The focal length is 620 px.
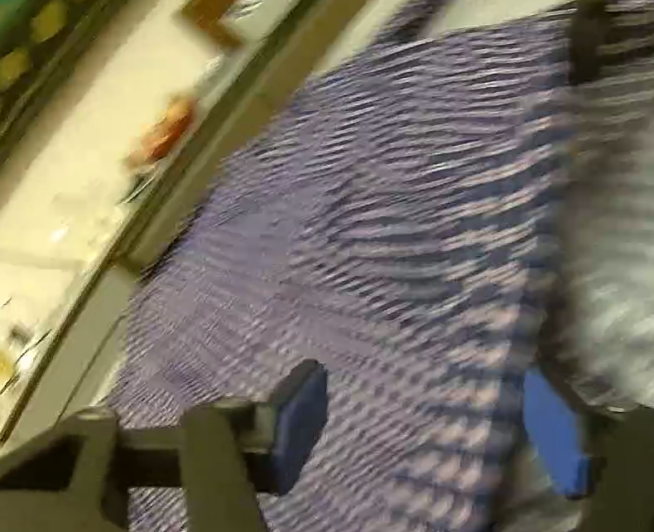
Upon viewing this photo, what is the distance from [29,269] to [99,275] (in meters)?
0.395

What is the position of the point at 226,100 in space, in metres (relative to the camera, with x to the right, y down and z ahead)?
(-0.278, -0.439, 1.612)

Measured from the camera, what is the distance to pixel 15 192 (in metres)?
1.736

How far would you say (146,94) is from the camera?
1.852m

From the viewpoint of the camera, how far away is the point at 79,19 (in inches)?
65.18

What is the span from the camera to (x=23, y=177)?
1.738m

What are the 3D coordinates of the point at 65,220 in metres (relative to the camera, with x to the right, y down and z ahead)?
(-0.750, -0.122, 1.653)

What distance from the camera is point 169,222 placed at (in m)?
1.606

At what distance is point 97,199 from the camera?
1.670 meters

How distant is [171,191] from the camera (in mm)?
1594

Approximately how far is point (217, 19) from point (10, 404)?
4.346 feet

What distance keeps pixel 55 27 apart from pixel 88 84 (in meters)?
0.214

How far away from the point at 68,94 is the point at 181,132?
43.1 cm

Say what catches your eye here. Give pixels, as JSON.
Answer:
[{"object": "shirt", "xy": [403, 203]}]

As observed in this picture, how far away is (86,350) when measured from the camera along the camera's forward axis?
1.588 meters
